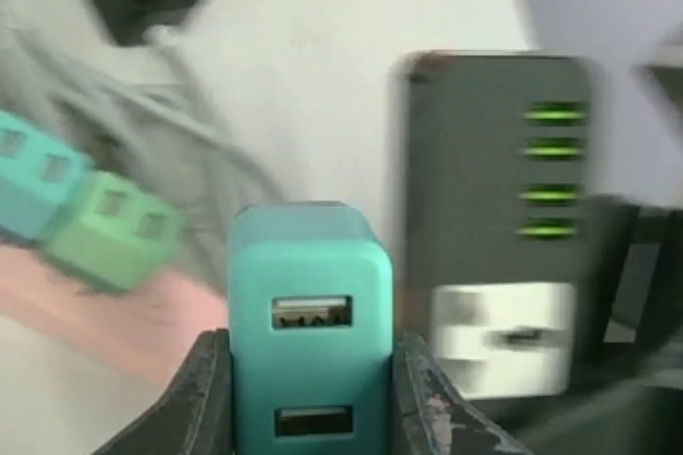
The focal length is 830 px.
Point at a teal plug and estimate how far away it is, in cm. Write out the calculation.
Location: (308, 260)
Endpoints: (230, 343), (393, 343)
Size in the image = 393 - 230 = 163 px
Physical size ≈ 2.5 cm
Depth = focal length × physical size / size in the image = 830 × 2.5 / 163 = 12.7 cm
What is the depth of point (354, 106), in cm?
52.6
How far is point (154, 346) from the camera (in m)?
0.351
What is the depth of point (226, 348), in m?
0.133
